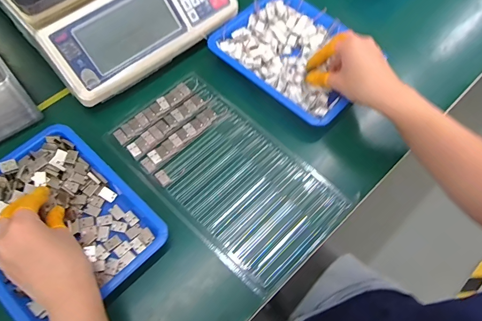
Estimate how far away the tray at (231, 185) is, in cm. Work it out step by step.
Edge pixels: (153, 100), (308, 255)
Real size ≈ 28.4 cm
Size in the image = √((308 - 153)² + (255 - 100)²) = 219 px
Focal length ≈ 340 px
Depth = focal length × real size / size in the image = 340 × 28.4 / 219 = 44.1 cm
